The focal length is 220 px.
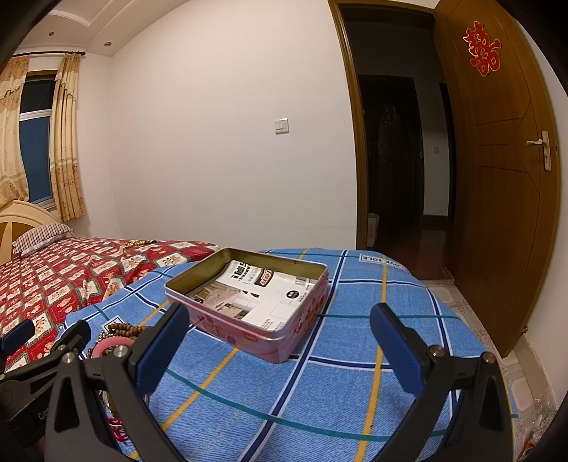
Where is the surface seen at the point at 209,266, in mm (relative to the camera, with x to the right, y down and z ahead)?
(-117, 40, 361)

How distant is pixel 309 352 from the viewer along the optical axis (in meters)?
0.210

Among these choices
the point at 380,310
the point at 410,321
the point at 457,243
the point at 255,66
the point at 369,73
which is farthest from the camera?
the point at 369,73

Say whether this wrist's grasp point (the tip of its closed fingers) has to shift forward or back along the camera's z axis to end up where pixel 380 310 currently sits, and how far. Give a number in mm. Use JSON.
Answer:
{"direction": "back", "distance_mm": 38}

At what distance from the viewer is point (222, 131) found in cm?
130.3

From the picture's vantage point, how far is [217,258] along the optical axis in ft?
1.233

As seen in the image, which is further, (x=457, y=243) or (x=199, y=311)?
(x=457, y=243)

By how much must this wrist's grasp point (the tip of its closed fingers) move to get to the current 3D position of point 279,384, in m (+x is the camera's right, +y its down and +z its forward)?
(0.001, 0.097, 0.045)

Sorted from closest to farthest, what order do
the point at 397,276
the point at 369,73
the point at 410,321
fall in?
the point at 410,321 → the point at 397,276 → the point at 369,73

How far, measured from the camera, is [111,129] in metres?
1.553

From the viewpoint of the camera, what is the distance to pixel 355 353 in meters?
0.196

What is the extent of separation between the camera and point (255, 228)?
149.2 centimetres

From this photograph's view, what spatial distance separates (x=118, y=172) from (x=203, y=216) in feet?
3.921

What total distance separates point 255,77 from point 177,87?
67.5 centimetres

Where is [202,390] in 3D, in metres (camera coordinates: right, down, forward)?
(-0.072, 0.143, 0.166)

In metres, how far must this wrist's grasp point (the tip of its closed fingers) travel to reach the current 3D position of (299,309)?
0.094

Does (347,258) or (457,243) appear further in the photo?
(457,243)

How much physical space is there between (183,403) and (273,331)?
11.7cm

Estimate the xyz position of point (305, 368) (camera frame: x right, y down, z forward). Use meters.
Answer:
(0.028, 0.124, 0.189)

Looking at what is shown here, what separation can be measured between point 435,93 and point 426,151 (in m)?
0.900

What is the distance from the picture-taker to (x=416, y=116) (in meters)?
2.013

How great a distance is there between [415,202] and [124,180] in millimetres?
3412

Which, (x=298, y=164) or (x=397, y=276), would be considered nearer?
(x=397, y=276)

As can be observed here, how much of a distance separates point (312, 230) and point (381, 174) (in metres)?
1.691

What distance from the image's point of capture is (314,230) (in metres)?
1.381

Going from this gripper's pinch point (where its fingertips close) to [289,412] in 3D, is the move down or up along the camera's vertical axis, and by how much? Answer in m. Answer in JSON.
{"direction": "down", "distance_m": 0.106}

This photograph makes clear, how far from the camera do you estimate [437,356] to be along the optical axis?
0.183 ft
